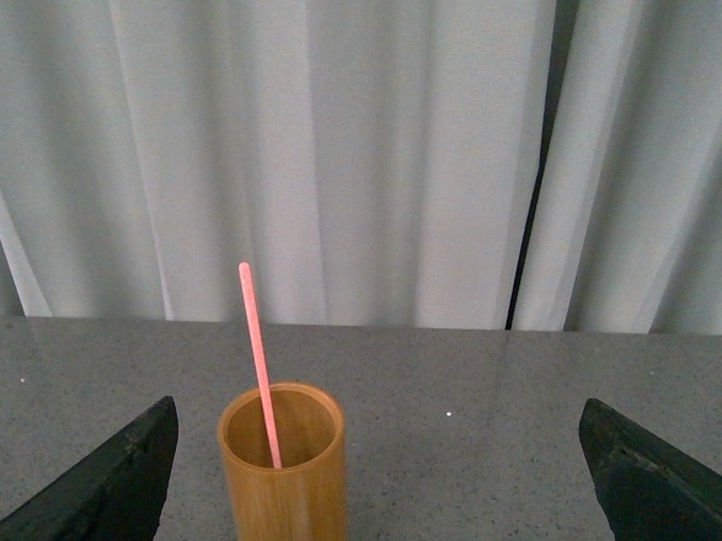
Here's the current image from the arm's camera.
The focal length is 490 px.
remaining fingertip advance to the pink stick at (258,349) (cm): 19.5
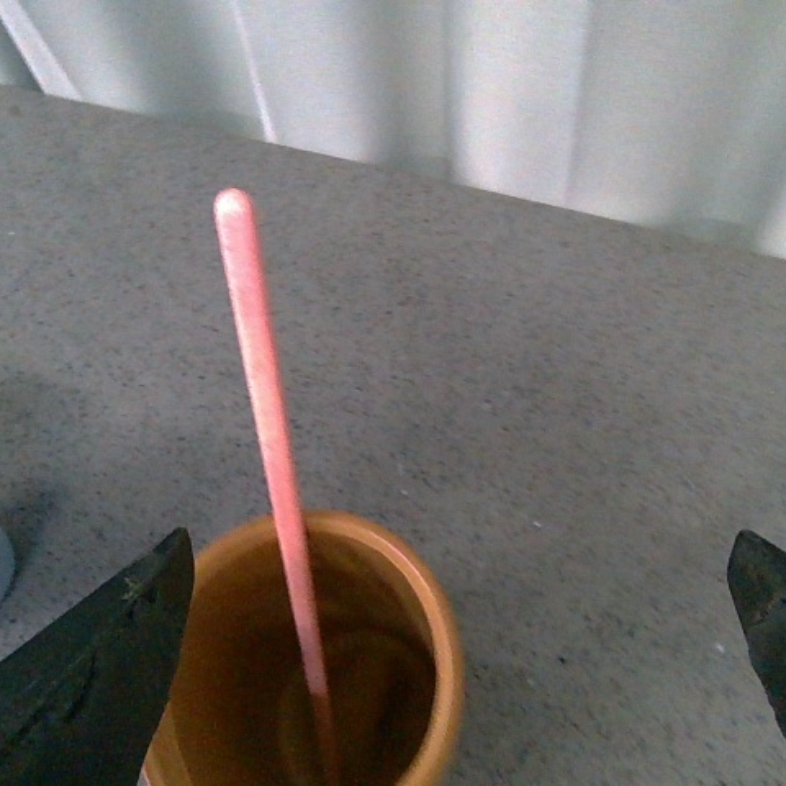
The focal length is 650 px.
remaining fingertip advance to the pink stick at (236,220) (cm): 5.2
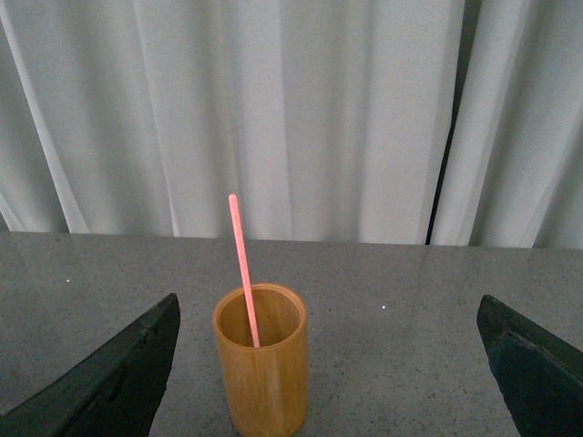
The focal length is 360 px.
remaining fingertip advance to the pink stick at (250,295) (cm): 17.9
